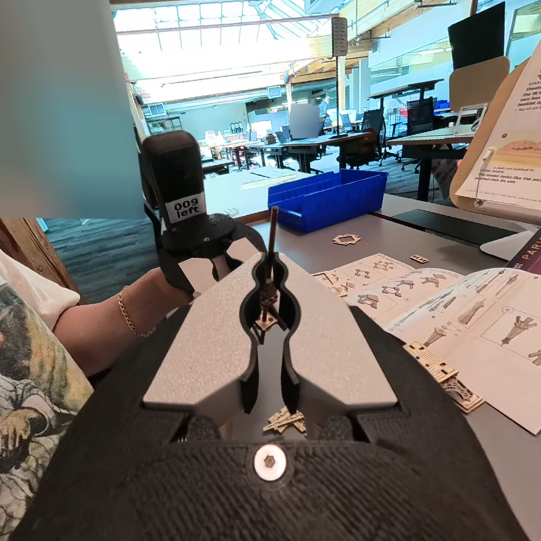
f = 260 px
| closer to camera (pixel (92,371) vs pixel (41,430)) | Pixel (41,430). |
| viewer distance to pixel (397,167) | 4.91 meters. |
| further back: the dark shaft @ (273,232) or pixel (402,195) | Pixel (402,195). |
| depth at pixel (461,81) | 1.69 meters. |
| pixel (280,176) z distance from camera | 1.49 meters. |
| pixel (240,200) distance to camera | 1.09 meters. |
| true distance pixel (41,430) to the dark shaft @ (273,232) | 0.27 meters. |
